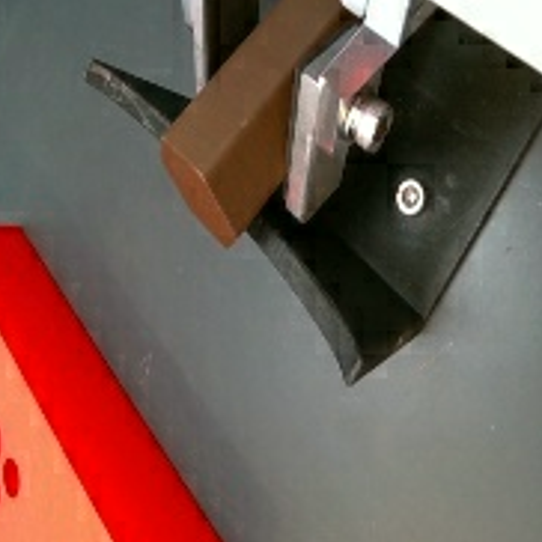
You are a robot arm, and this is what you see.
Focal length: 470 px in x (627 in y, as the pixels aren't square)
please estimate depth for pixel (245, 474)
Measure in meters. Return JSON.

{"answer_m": 0.218}

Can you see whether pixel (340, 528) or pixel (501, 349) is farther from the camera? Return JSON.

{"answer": "pixel (340, 528)"}

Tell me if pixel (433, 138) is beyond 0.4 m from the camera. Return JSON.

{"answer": false}

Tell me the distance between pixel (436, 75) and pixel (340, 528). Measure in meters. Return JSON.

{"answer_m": 0.137}

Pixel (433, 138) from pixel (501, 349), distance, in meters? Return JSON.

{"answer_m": 0.059}

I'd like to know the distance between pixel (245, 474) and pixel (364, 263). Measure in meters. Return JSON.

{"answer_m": 0.095}

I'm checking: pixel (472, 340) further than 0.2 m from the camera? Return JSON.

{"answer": false}

